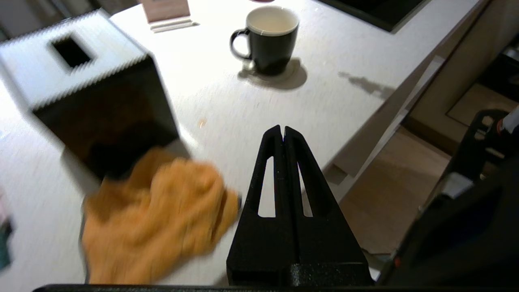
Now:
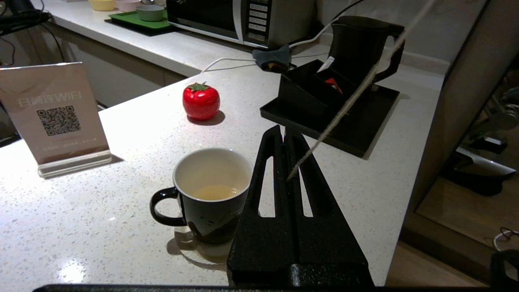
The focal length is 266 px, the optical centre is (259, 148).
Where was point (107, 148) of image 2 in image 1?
[189, 14]
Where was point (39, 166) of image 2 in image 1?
[149, 24]
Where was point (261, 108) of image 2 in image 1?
out of view
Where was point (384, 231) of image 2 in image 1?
[390, 79]
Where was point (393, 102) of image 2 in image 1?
out of view
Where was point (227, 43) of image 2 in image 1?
out of view
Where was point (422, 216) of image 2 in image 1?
[454, 119]
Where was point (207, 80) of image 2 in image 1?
out of view
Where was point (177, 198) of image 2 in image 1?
[248, 34]
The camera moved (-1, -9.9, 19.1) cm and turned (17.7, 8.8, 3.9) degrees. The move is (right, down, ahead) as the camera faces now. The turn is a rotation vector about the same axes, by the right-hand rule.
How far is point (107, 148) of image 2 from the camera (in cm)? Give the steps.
In image 1: (189, 14)
Lens distortion: small
Corrected for the turn = (189, 14) rotated by (-17.7, -8.8, -3.9) degrees = (146, 107)
Parallax in y = 107 - 148 = -41 px
Pixels from centre = 107 - 148 = -41 px
Depth = (focal length × move down - pixels from centre × move ahead) / parallax = (266 × (-9.9) - (-41) × 19.1) / (-41) = (-2633.4 - (-783.1)) / (-41) = -1850.3 / (-41) = 45.1 cm
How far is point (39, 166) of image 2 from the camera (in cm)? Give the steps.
In image 1: (149, 24)
Lens distortion: small
Corrected for the turn = (149, 24) rotated by (-17.7, -8.8, -3.9) degrees = (104, 117)
Parallax in x = 104 - 39 = 65 px
Pixels from centre = 104 - 259 = -155 px
Depth = (focal length × move right - pixels from centre × move ahead) / parallax = (266 × (-1) - (-155) × 19.1) / 65 = (-266 - (-2960.5)) / 65 = 2694.5 / 65 = 41.5 cm
